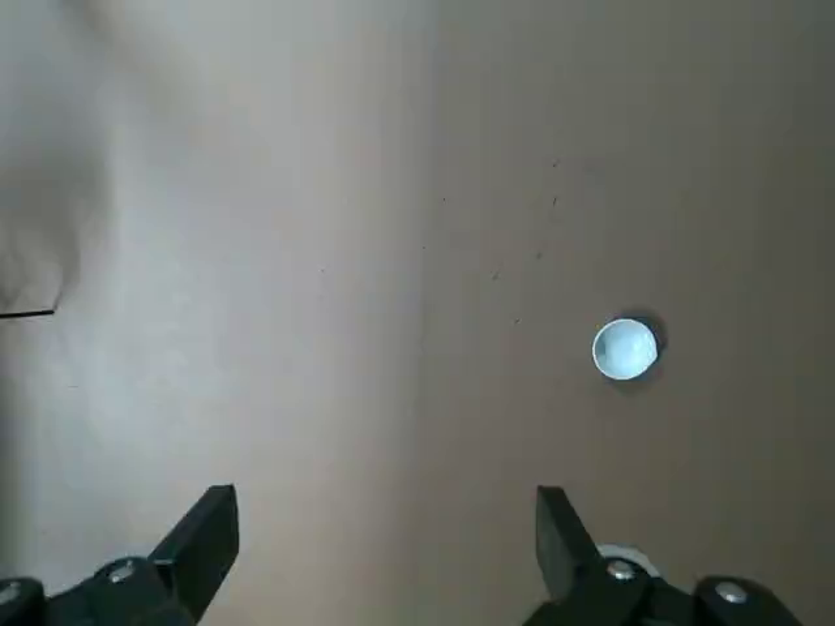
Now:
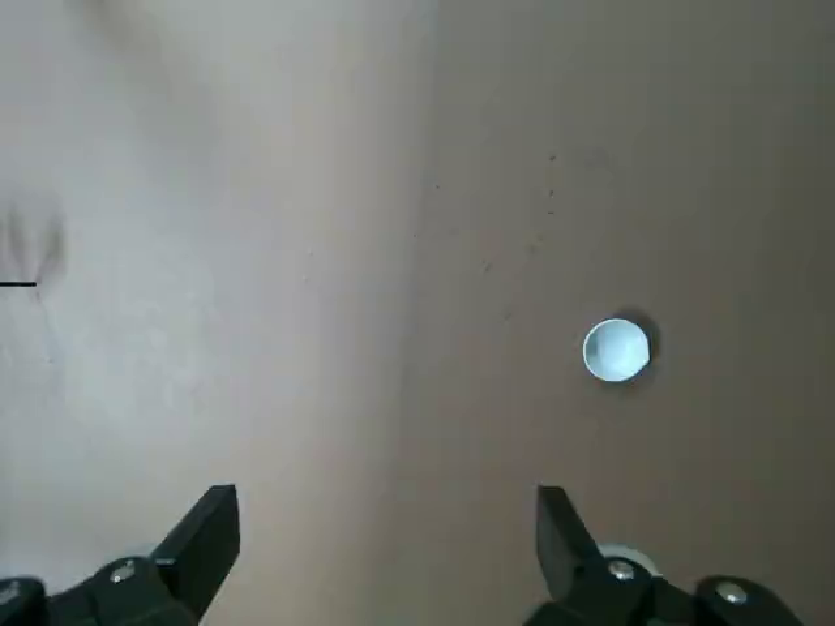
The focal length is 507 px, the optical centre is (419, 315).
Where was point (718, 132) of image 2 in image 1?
[717, 134]
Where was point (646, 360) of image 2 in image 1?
[654, 359]
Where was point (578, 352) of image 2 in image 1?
[587, 353]
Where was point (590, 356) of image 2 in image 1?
[599, 356]
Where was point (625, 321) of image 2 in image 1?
[632, 321]
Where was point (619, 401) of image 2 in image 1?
[626, 399]
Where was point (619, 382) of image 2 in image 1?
[627, 381]
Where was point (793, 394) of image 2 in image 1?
[797, 386]
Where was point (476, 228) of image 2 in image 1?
[484, 236]
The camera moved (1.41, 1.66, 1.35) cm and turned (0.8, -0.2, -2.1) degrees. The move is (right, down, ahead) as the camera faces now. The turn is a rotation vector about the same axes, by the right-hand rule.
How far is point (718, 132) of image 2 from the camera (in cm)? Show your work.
Match in image 1: (717, 134)
Lens distortion: small
Without the rotation = (717, 134) rotated by (-0.8, 0.2, 2.1) degrees = (724, 153)
Shift in y = 153 - 132 = 21 px
Pixels from centre = 153 - 315 = -162 px
Depth = (focal length * move down - pixels from centre * move ahead) / shift = (507 * 1.66 - (-162) * 1.35) / 21 = (841.62 - (-218.7)) / 21 = 1060.32 / 21 = 50.5 cm
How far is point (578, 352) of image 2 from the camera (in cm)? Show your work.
Match in image 1: (587, 353)
Lens distortion: small
Without the rotation = (587, 353) rotated by (-0.8, 0.2, 2.1) degrees = (588, 366)
Shift in y = 366 - 352 = 14 px
Pixels from centre = 366 - 315 = 51 px
Depth = (focal length * move down - pixels from centre * move ahead) / shift = (507 * 1.66 - 51 * 1.35) / 14 = (841.62 - 68.85) / 14 = 772.77 / 14 = 55.2 cm
